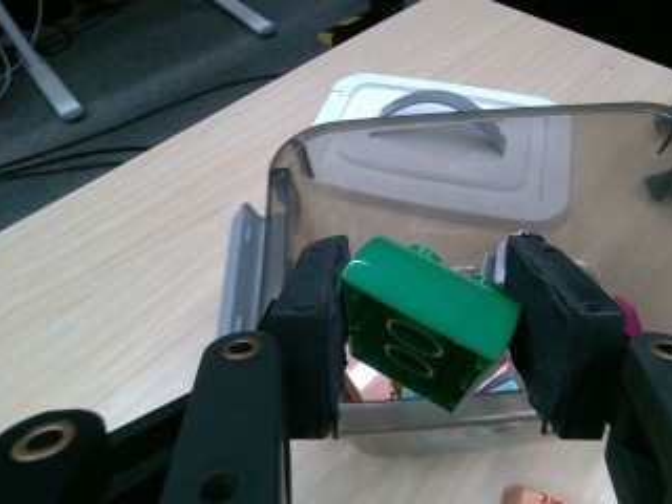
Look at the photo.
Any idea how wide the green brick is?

3.3 cm

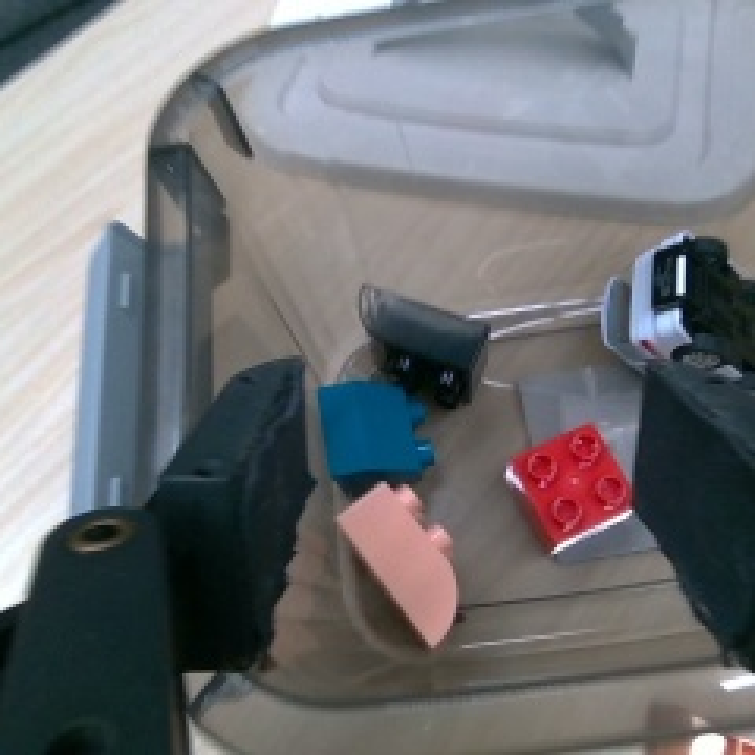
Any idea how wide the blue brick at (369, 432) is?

3.2 cm

